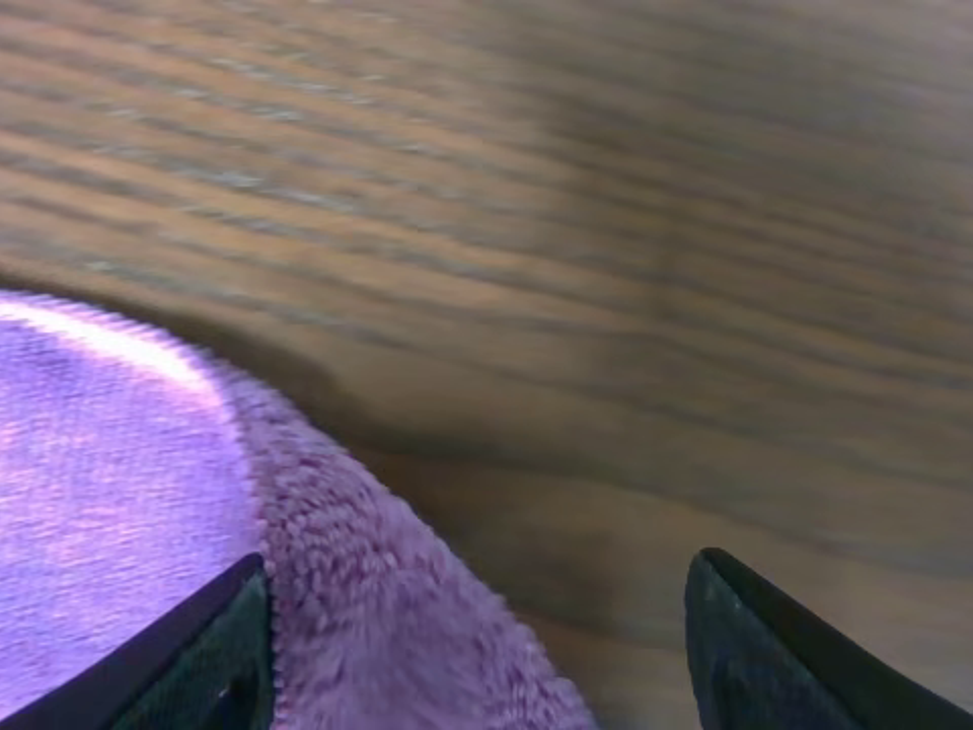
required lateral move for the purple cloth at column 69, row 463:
left
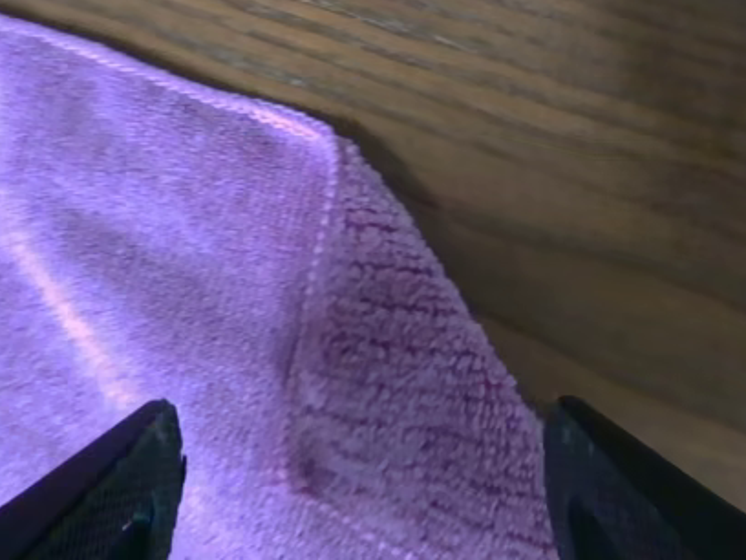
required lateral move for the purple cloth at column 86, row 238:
left
